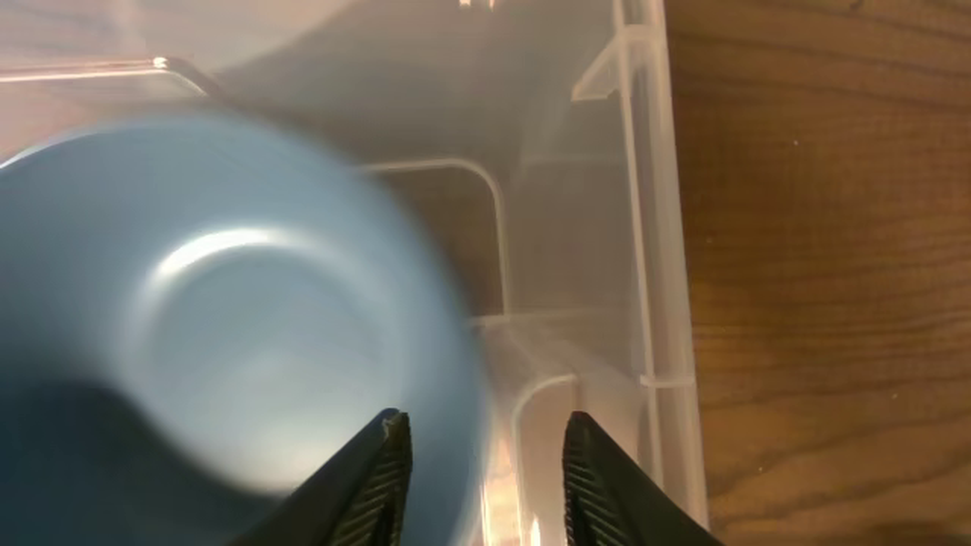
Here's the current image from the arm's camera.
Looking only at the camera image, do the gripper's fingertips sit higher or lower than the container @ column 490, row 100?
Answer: lower
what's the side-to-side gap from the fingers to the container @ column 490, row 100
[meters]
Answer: 0.003 m to the right
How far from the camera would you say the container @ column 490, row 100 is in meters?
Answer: approx. 0.215 m
